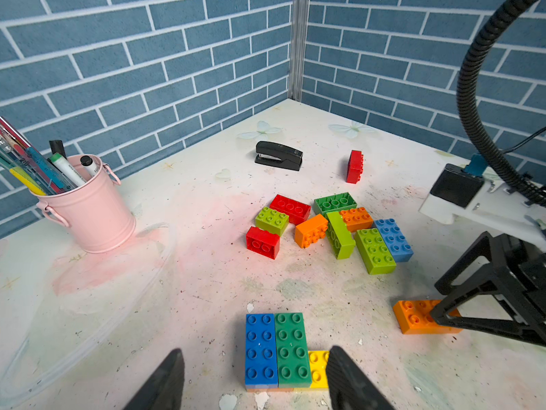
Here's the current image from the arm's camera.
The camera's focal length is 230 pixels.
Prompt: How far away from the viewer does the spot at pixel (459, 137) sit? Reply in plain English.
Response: Depth: 22.6 inches.

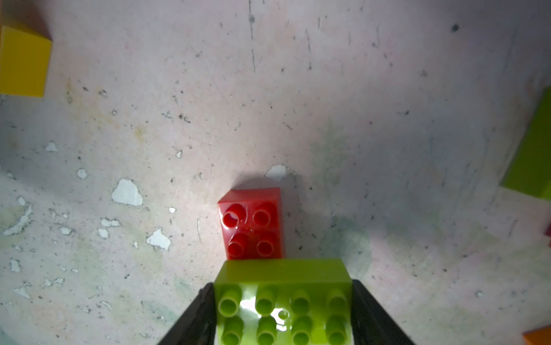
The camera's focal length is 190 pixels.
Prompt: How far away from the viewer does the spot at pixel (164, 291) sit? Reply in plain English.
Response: Depth: 5.7 inches.

